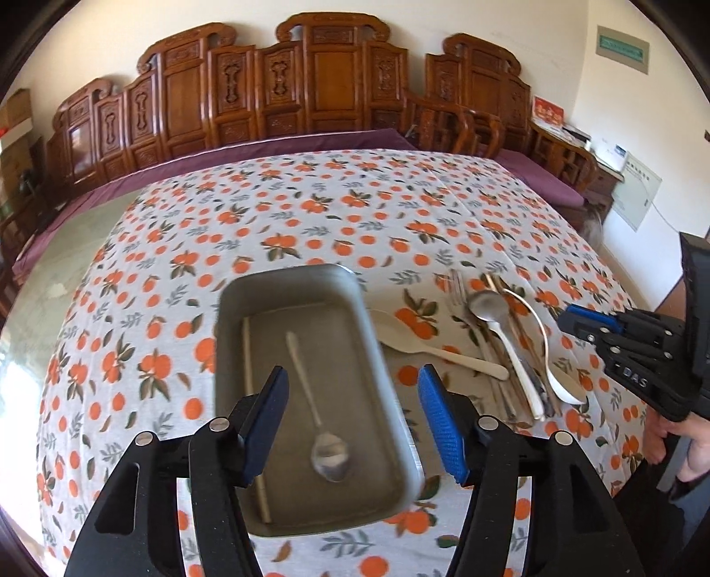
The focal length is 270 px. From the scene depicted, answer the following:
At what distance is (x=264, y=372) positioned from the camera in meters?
0.228

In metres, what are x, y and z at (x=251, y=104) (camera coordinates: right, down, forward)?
(-0.458, -0.875, 0.912)

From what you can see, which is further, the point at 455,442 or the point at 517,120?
the point at 517,120

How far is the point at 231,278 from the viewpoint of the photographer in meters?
0.303

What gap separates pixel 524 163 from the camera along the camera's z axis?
1019 mm

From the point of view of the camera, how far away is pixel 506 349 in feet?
0.840

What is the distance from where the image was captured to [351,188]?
45.6cm

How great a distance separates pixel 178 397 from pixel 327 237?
267 mm

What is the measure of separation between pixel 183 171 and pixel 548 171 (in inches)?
68.33

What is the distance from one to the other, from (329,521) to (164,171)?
1254 millimetres

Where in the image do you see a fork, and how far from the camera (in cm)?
(459,302), 29.5 cm

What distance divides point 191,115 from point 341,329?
1.292m

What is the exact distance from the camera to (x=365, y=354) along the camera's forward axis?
24.3 centimetres

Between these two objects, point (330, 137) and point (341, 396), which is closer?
point (341, 396)

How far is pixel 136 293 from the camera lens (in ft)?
0.918

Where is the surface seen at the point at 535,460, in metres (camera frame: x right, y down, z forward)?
(0.055, 0.048, 0.059)

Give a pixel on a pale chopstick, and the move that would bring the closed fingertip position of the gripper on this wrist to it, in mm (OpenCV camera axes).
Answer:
(248,362), offset (-97, 21, 101)

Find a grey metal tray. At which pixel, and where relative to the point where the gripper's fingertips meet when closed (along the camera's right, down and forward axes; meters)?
[289, 273], offset (-0.060, -0.061, 0.113)

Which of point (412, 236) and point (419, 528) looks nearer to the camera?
point (419, 528)

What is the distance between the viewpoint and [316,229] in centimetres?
37.0

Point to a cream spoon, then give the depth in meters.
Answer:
(426,349), 0.253 meters

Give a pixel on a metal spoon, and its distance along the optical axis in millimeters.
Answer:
[311, 400], 216 millimeters

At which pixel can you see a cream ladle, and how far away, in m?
[564,386], 0.211 m
